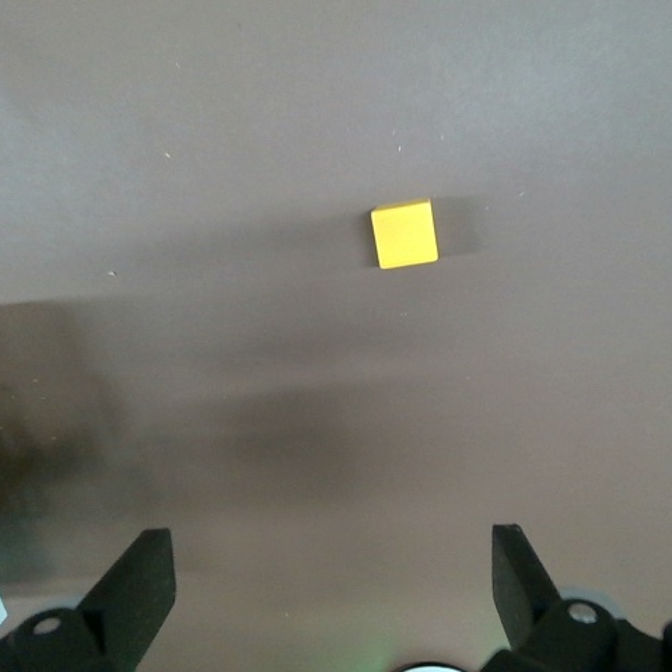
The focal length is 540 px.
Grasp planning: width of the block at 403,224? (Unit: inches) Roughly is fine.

approx. 2 in

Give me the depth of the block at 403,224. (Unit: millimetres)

approx. 457 mm

